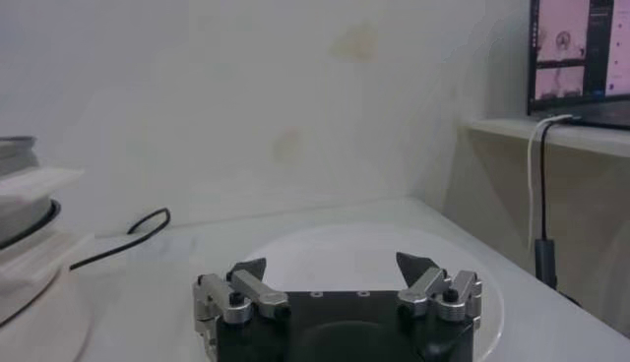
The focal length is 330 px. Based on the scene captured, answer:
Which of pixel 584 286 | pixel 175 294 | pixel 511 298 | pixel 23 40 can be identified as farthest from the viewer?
pixel 584 286

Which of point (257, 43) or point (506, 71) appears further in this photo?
point (506, 71)

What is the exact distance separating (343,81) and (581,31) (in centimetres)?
47.5

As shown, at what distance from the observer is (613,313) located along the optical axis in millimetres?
828

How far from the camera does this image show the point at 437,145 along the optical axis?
0.712m

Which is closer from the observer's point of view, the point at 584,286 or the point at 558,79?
the point at 558,79

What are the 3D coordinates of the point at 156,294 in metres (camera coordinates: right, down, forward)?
(-0.218, 0.145, 0.435)

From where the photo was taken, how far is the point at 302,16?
57.6 centimetres

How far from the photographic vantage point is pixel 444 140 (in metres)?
0.711

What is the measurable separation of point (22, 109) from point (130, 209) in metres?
0.234

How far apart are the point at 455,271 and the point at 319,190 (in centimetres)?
33.5

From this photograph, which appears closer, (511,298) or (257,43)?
(511,298)

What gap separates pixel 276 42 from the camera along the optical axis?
0.580 meters

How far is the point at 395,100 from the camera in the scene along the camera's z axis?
0.661m

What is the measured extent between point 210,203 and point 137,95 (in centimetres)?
23.0

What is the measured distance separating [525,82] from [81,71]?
876 mm

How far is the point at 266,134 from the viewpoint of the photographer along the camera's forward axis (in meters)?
0.623

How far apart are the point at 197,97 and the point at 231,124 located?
0.075 metres

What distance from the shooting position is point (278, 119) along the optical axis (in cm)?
62.0

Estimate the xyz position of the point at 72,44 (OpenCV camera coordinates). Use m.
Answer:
(-0.399, -0.232, 0.522)

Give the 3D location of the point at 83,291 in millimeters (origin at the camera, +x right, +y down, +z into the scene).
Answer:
(-330, 147, 452)

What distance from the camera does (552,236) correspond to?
81.7 cm

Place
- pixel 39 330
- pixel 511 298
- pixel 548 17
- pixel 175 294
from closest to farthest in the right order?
pixel 39 330, pixel 511 298, pixel 175 294, pixel 548 17
